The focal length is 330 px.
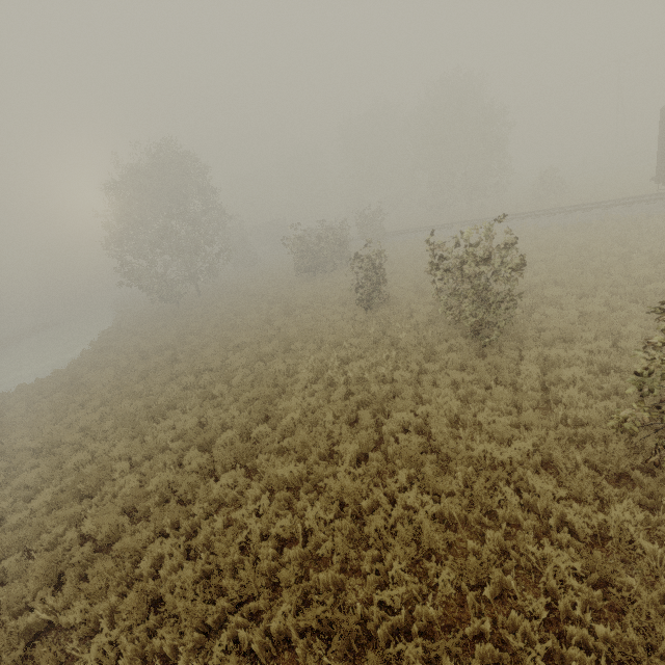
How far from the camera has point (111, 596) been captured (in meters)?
6.24

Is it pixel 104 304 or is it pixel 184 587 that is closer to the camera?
pixel 184 587

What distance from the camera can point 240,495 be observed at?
8.16 m

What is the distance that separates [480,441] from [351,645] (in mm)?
4533

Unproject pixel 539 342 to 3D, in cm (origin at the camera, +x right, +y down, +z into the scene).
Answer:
(620, 30, 994)

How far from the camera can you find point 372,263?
631 inches

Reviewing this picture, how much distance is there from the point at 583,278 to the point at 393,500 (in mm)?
11439

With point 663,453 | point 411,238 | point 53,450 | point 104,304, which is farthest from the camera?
point 104,304

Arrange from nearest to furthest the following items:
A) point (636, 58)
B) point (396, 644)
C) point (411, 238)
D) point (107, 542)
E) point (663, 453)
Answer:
point (396, 644)
point (663, 453)
point (107, 542)
point (411, 238)
point (636, 58)

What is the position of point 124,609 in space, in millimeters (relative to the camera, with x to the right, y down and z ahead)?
(-3701, 4919, 5906)

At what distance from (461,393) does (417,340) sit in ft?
12.1

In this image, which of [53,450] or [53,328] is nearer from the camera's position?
[53,450]

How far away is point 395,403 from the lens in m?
8.93

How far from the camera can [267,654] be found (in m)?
4.93

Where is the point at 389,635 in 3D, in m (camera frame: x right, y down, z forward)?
(0.80, 4.28, 4.70)

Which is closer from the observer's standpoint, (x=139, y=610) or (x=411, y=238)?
(x=139, y=610)

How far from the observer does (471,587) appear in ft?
16.6

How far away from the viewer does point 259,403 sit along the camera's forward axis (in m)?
10.8

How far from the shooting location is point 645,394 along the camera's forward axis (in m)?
5.39

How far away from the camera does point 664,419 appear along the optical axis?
5.37m

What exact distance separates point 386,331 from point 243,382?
20.4 feet

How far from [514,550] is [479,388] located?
4.30m

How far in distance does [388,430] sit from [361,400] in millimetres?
1798
